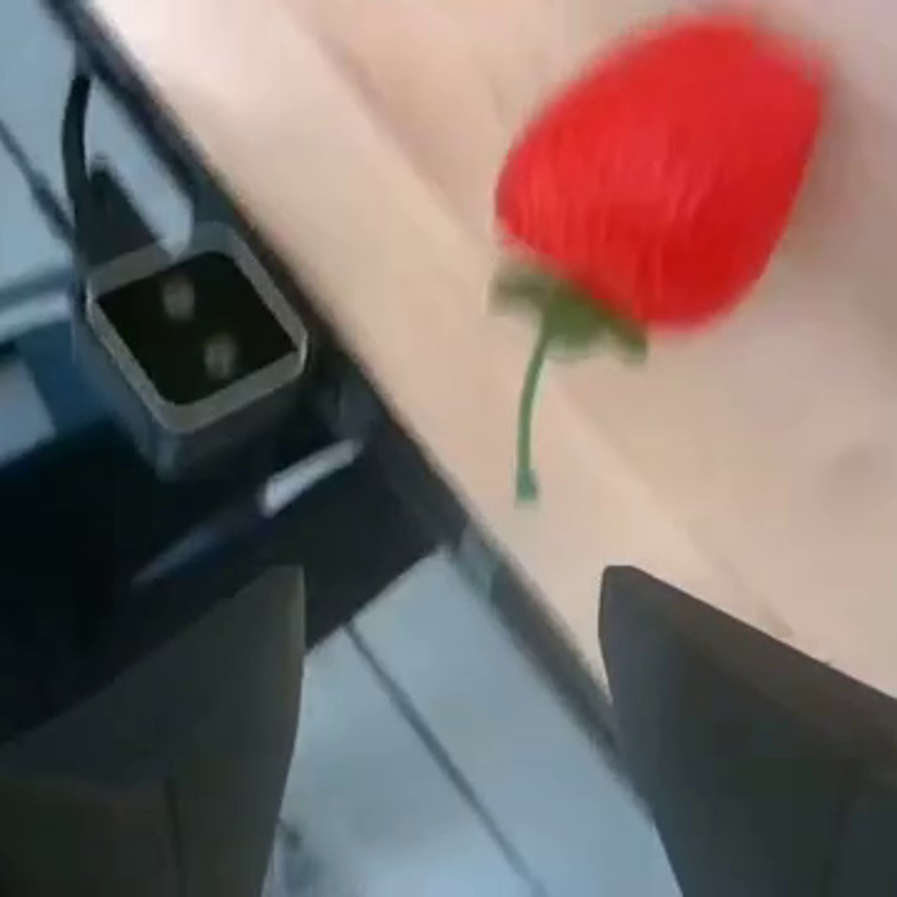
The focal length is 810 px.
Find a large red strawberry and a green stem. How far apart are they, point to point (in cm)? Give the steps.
Large red strawberry: at (656, 163), depth: about 10.5 cm
Green stem: at (546, 327), depth: about 12.1 cm
Gap in the image plane: about 2.2 cm
Depth gap = 12.1 - 10.5 = 1.6 cm
Straight-line distance = sqrt(gap in the image plane^2 + depth gap^2) = sqrt(2.2^2 + 1.6^2) = 2.7 cm
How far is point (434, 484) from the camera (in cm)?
21.3
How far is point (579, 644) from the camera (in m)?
0.200
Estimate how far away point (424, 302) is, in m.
0.185
